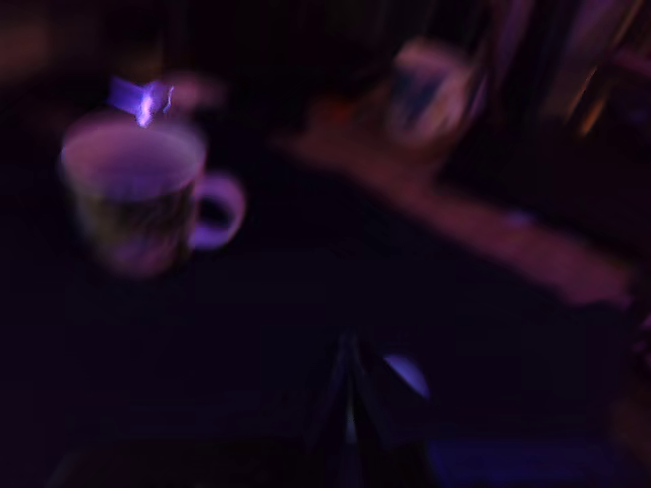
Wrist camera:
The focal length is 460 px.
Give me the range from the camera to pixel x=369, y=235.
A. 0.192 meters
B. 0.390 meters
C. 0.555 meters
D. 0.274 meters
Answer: B.
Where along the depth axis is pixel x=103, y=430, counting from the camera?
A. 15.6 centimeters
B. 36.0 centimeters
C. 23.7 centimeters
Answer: C.
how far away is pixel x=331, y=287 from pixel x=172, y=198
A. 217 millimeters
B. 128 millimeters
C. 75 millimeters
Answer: B.
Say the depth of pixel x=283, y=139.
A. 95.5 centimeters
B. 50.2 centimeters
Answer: B.
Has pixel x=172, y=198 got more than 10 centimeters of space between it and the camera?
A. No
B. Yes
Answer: B.
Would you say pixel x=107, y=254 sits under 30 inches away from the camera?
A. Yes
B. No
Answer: A.
